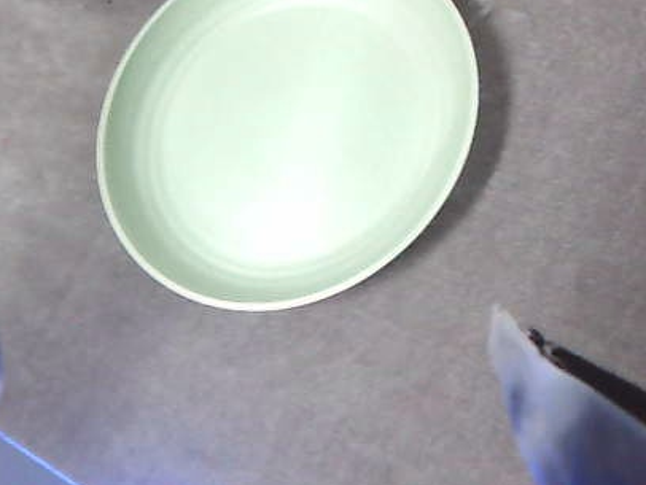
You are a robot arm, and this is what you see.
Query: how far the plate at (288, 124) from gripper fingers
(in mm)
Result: I estimate 241 millimeters.
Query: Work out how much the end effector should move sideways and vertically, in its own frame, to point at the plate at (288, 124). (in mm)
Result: The gripper should go 19 millimeters right and 24 millimeters down.
